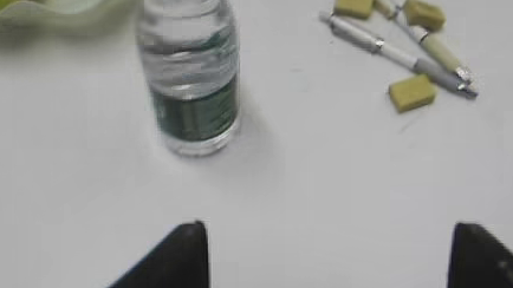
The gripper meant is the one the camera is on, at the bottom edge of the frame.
how much to nudge the hand left or right for the bottle at pixel (187, 47)
Report lengths in millimetres.
It's 73 mm to the left.
How far ahead along the tool axis is the bottle at pixel (187, 47) from the TCP (millimetres)?
That'd be 207 mm.
